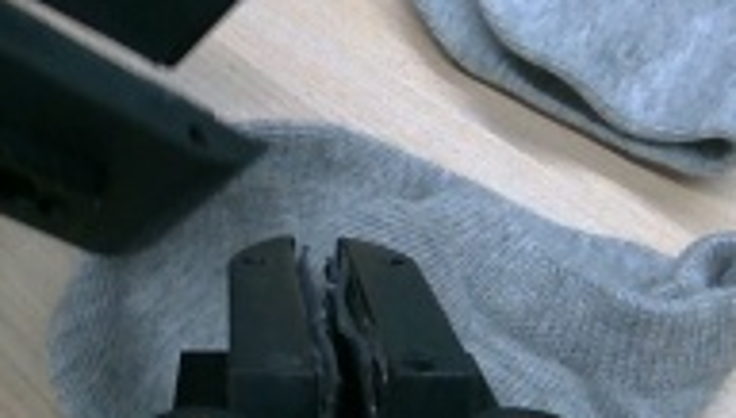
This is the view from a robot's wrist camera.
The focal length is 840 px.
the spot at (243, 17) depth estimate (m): 0.18
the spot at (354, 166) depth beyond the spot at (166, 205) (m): 0.03
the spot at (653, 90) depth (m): 0.16
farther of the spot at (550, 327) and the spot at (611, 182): spot at (611, 182)
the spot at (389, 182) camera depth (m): 0.13
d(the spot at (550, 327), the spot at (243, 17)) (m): 0.10
